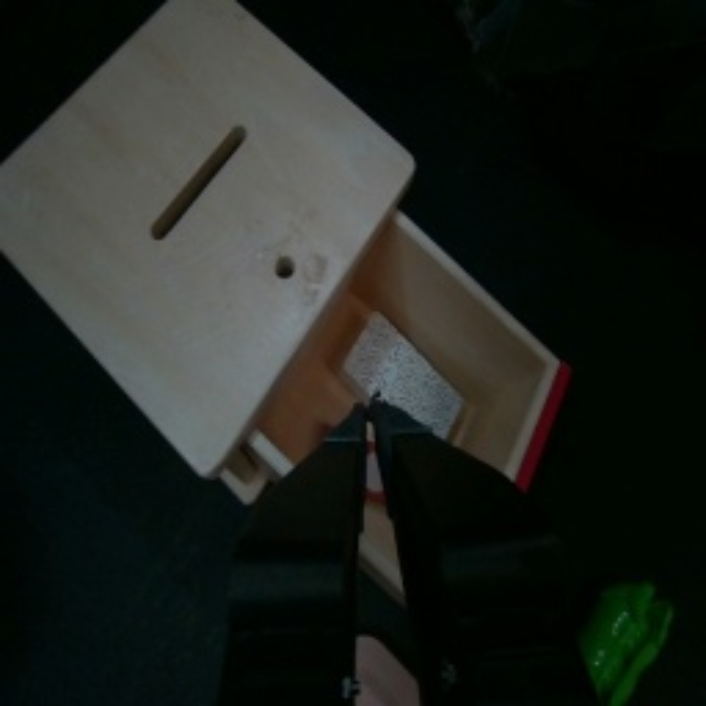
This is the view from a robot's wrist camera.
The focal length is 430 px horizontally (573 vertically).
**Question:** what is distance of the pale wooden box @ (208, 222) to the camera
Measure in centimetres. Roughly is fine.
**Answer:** About 19 centimetres from the camera.

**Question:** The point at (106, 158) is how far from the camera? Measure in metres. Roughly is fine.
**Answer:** About 0.20 metres.

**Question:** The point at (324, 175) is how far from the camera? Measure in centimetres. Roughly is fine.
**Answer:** The camera is 20 centimetres from the point at (324, 175).

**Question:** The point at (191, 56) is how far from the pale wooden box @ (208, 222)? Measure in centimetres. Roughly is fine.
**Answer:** It comes to 7 centimetres.

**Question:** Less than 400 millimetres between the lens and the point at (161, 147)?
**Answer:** yes

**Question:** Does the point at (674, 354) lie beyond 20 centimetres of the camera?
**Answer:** yes

